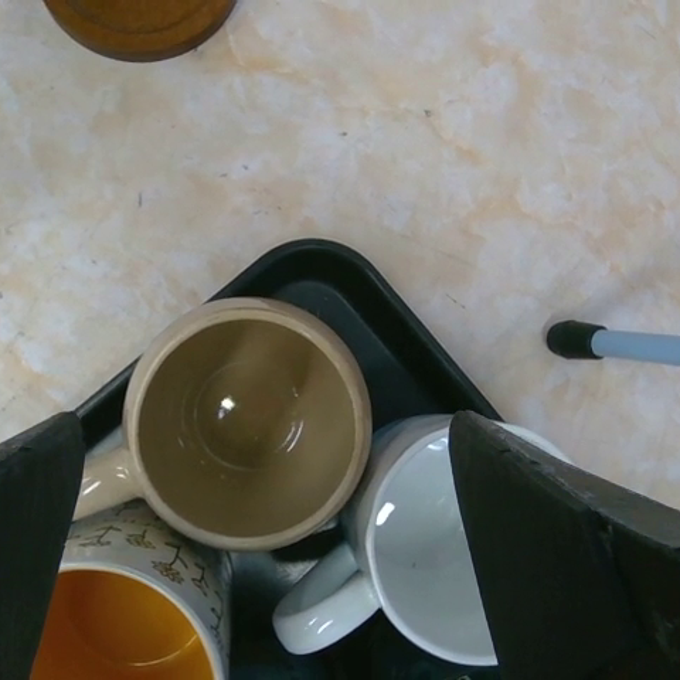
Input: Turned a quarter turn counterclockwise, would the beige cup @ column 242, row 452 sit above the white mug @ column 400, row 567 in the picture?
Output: no
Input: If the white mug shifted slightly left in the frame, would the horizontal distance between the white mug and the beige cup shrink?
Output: yes
